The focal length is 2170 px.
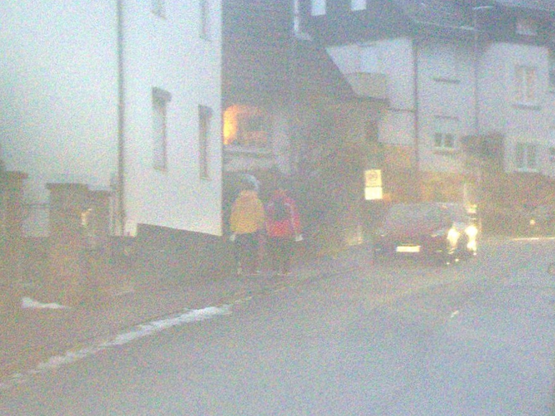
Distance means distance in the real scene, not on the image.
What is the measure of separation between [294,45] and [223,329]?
3171 cm

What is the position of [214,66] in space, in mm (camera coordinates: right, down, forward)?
(-1114, -2492, 38224)

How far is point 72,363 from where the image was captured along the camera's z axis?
19.9m

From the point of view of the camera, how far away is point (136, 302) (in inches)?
1199

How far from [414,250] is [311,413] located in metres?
33.6

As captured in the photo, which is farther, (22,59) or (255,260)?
(255,260)

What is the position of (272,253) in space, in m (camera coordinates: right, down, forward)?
(-0.09, 0.84, 39.85)

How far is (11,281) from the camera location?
2511cm

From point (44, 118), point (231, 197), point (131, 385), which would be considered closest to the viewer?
point (131, 385)

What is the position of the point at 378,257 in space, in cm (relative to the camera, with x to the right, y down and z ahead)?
(232, 113, 4981)

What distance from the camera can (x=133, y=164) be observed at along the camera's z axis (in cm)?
3431

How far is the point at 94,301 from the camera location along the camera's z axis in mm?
29763

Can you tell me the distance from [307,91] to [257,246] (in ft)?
55.0

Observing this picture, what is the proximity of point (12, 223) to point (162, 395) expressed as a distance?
24.0 ft

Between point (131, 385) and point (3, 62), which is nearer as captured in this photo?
point (131, 385)

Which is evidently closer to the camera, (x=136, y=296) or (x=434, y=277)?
(x=136, y=296)

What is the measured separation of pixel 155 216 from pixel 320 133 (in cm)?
2303

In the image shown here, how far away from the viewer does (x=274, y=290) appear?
112 ft

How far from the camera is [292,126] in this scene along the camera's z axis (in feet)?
184

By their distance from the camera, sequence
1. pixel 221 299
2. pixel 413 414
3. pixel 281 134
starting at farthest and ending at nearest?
pixel 281 134, pixel 221 299, pixel 413 414

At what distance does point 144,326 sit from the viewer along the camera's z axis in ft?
85.0

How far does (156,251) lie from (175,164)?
1887 millimetres

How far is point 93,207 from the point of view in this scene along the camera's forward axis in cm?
2974
